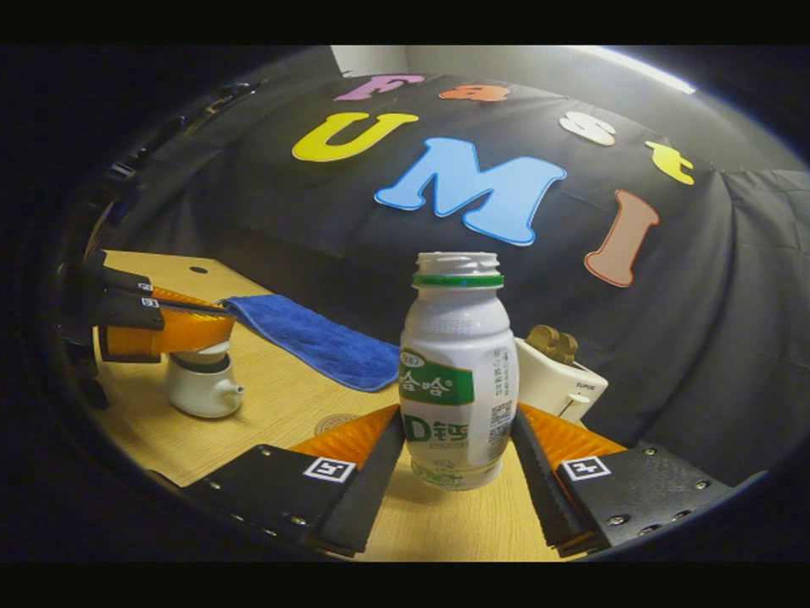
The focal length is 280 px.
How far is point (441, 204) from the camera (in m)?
0.536
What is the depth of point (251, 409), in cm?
21.0
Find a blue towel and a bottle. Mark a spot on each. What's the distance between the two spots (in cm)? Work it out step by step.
Blue towel: at (348, 355), depth: about 41.0 cm
Bottle: at (460, 355), depth: about 10.5 cm
Offset in the image plane: about 14.3 cm
Depth offset = 41.0 - 10.5 = 30.5 cm
Total distance = sqrt(offset in the image plane^2 + depth offset^2) = sqrt(14.3^2 + 30.5^2) = 33.7 cm
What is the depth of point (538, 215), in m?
0.511
